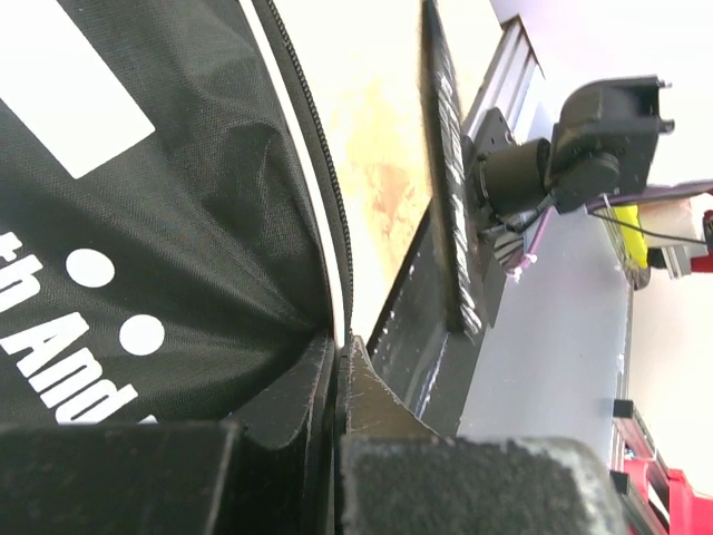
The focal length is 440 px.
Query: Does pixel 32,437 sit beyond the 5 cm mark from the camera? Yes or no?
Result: no
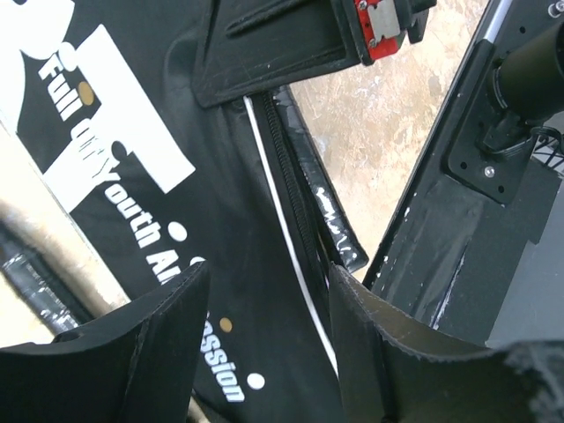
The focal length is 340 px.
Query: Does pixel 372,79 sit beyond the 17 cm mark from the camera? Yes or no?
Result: yes
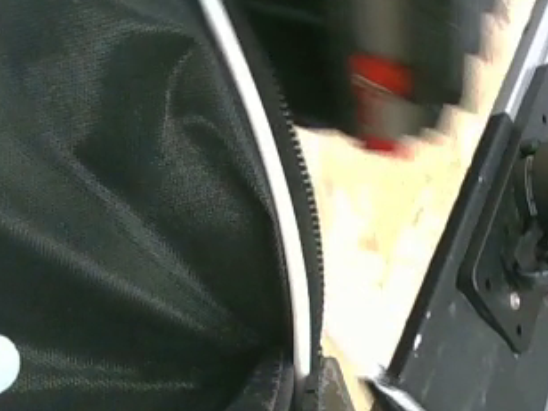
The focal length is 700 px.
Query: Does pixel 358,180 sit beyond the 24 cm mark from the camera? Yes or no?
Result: yes
